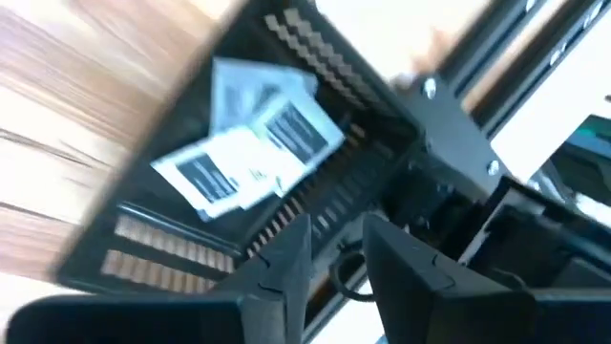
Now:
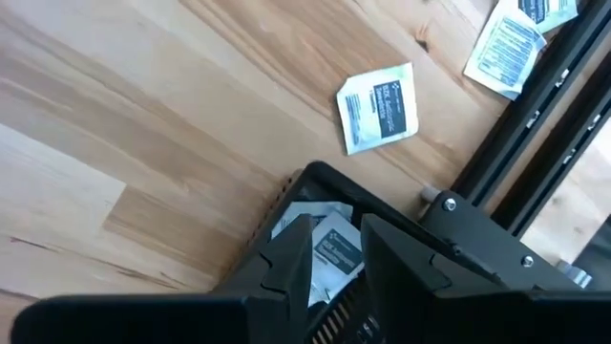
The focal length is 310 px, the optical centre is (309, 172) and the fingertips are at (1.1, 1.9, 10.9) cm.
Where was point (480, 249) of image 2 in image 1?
[451, 148]
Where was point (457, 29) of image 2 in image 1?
out of view
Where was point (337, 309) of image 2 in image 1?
[290, 203]
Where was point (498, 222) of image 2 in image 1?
[476, 118]
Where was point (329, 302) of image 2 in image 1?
[282, 195]
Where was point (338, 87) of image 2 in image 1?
out of view
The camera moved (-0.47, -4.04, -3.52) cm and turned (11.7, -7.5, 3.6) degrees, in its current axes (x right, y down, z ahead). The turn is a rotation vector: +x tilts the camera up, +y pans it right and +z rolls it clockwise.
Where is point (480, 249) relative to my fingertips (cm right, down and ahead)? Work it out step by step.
Match in image 1: (451, 148)
Lens distortion: small
Without the rotation = (451, 148) rotated by (-11.7, 7.5, -3.6) degrees = (504, 201)
Parallax in y = 201 - 249 = -48 px
Pixels from centre = 201 - 172 = 29 px
Depth = (focal length × move down - pixels from centre × move ahead) / parallax = (310 × (-4.04) - 29 × (-3.52)) / (-48) = (-1252.4 - (-102.08)) / (-48) = -1150.32 / (-48) = 24.0 cm
Right of the camera ≈ 13.4 cm
Down from the camera ≈ 6.0 cm
Offset = (right, down, depth) - fingertips = (13.4, 6.0, 24.0) - (1.1, 1.9, 10.9) = (12.3, 4.1, 13.1) cm
Between the fingers? no
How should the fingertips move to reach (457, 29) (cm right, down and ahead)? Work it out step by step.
Match in image 1: out of view, so can't triangulate
Depth by eye ≈ 20.8 cm
Right of the camera ≈ 10.1 cm
Down from the camera ≈ -9.7 cm
Offset = (right, down, depth) - fingertips = (10.1, -9.7, 20.8) - (1.1, 1.9, 10.9) = (9.0, -11.6, 9.9) cm
Between the fingers? no
